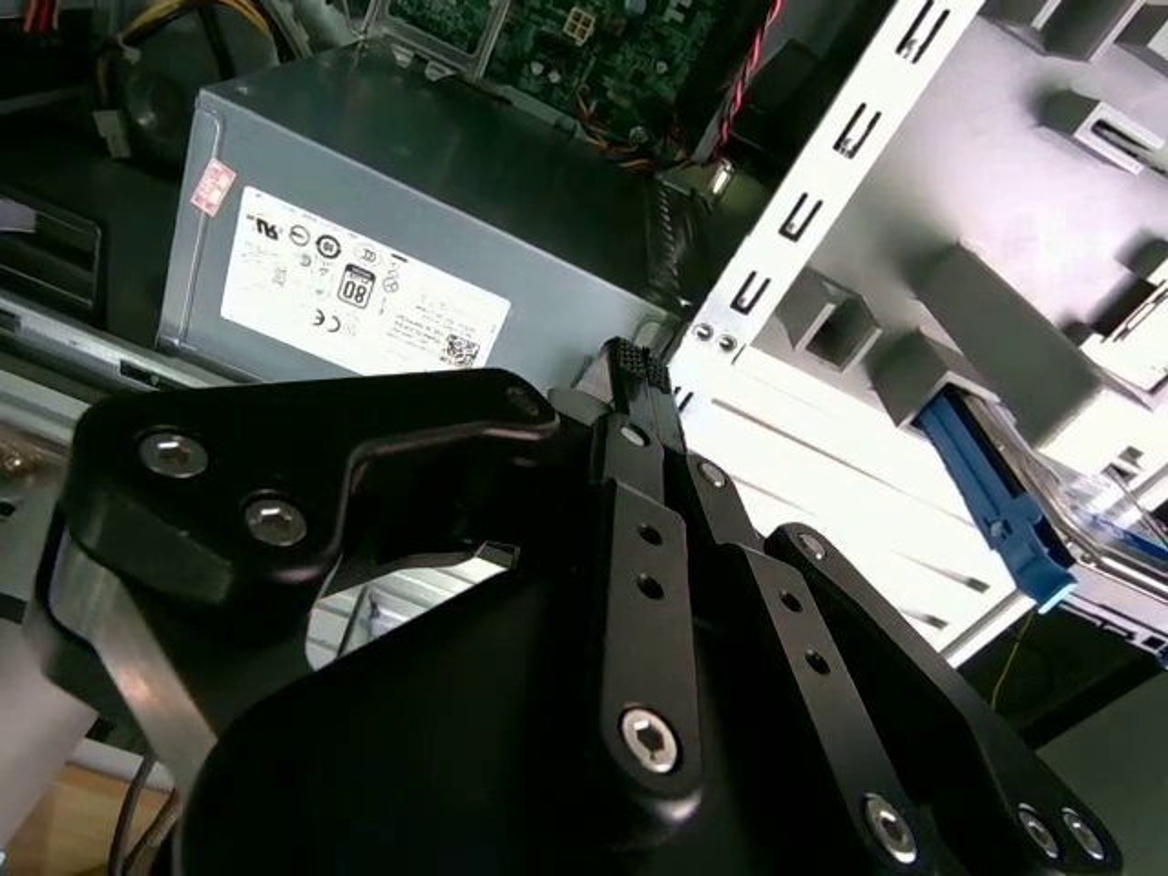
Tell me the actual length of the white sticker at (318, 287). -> 7.7 cm
